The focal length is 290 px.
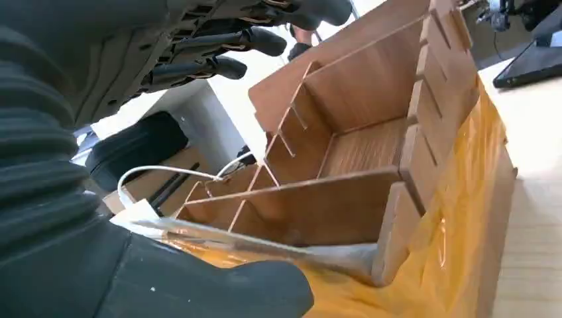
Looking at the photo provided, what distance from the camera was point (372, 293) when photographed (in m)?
0.081

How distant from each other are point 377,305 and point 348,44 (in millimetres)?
178

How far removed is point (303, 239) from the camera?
154 mm

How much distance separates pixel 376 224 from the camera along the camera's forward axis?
0.376ft

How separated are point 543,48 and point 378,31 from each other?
24.0 centimetres

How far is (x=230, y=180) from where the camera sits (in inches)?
10.89

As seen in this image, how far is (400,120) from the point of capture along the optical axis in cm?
18.6

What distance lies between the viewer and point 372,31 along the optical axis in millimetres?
192

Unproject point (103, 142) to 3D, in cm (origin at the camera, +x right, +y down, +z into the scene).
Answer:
(-40.8, -4.2, 65.8)

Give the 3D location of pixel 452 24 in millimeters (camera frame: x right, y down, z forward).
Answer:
(92, -73, 153)

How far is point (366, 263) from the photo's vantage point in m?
0.083

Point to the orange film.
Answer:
[457, 199]

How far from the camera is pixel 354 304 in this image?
3.60 inches

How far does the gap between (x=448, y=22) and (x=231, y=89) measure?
347mm
